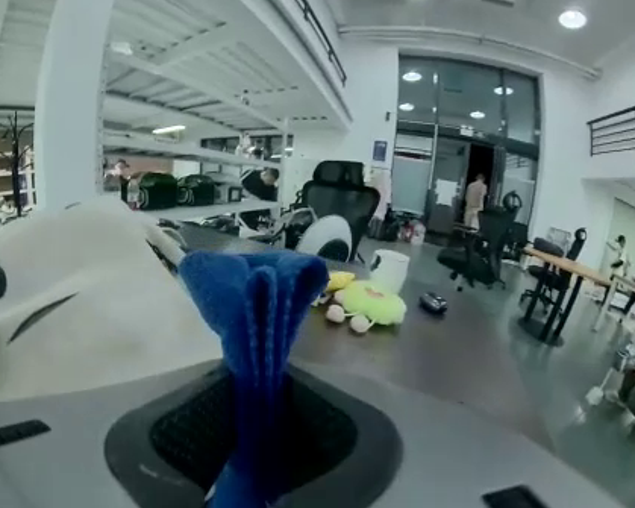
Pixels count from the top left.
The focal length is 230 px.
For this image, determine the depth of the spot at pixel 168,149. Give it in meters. Somewhere near 1.021 m.
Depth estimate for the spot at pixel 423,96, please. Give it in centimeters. Close to 459.8 cm.
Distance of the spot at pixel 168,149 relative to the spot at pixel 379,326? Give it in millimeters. ~1322 mm
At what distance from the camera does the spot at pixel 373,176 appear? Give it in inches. It's 196.1 in away.
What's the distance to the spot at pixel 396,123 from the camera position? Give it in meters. It's roughly 4.687 m from the lens.
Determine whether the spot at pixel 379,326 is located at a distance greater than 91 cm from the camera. no
